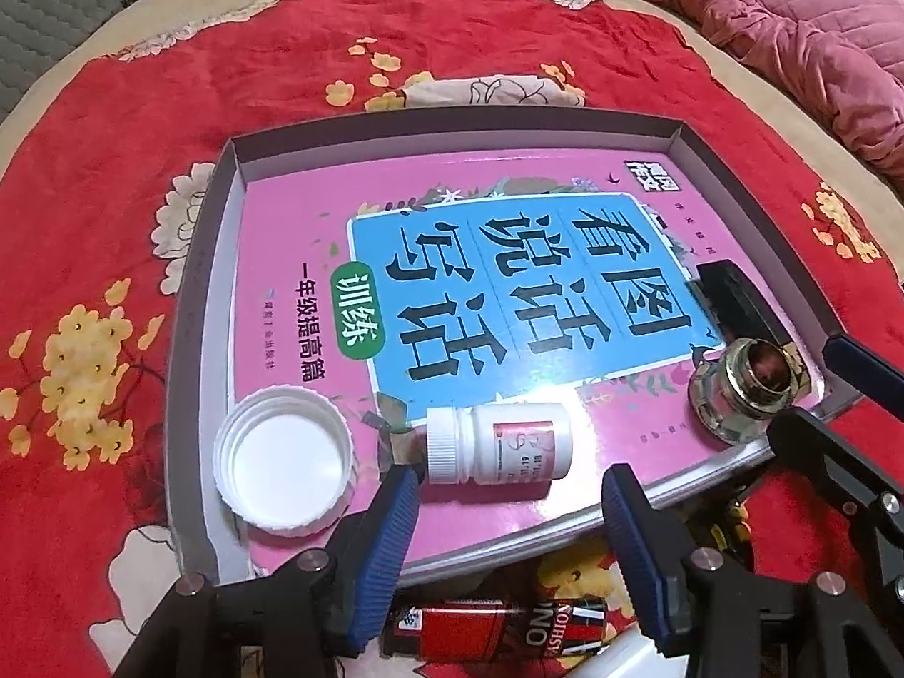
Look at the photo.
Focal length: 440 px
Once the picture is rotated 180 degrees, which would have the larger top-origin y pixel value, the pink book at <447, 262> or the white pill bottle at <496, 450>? The pink book
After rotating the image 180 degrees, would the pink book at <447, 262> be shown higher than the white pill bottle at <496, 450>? No
